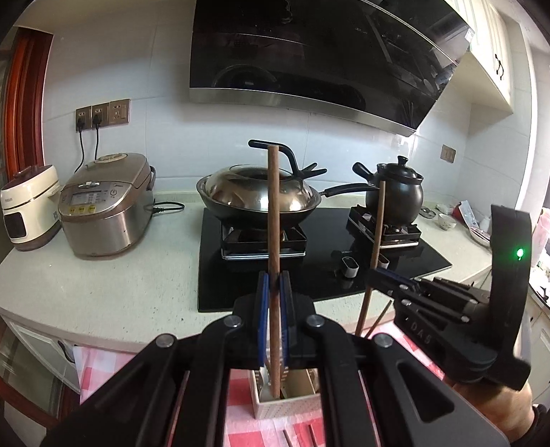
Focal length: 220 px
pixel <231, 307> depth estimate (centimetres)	39.1
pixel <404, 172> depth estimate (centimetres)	59.8
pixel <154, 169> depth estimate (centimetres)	66.0
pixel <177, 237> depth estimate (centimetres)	58.2
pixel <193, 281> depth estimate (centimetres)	44.1
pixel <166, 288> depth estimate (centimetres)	40.8
